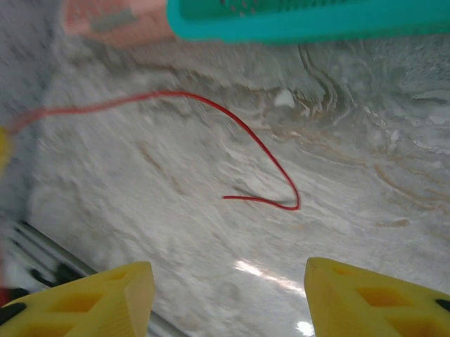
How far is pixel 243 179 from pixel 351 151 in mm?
113

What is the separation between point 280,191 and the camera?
275mm

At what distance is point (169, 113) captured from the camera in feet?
1.195

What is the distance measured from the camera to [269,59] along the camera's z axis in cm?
28.8

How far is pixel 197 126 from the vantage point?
0.337 m

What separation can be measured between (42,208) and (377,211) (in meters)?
0.595

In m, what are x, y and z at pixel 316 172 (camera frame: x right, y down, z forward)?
(0.085, 0.003, 0.256)

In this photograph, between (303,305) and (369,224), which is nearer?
(369,224)

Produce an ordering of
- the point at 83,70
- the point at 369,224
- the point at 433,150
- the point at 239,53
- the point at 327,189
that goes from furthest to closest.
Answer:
the point at 83,70, the point at 239,53, the point at 327,189, the point at 369,224, the point at 433,150

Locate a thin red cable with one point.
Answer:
[260,146]

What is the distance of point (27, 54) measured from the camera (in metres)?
0.579

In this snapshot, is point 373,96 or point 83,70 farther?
point 83,70

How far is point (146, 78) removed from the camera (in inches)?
15.39

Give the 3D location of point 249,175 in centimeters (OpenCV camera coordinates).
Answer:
(2.5, 0.8, 29.5)

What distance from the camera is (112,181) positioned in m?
0.426

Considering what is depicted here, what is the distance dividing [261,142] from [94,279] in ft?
0.761

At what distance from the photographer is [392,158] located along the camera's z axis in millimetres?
223

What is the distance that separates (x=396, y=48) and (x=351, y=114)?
2.44 inches
